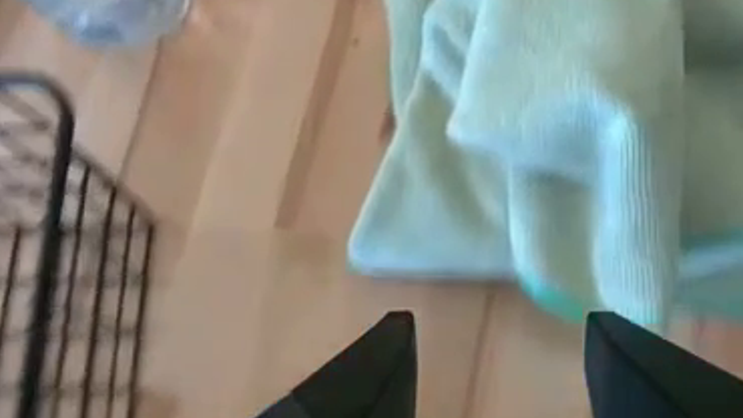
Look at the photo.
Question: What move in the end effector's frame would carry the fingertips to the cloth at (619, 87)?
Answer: Right 49 mm, then up 24 mm, then forward 128 mm.

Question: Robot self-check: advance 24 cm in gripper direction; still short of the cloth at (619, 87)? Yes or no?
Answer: No.

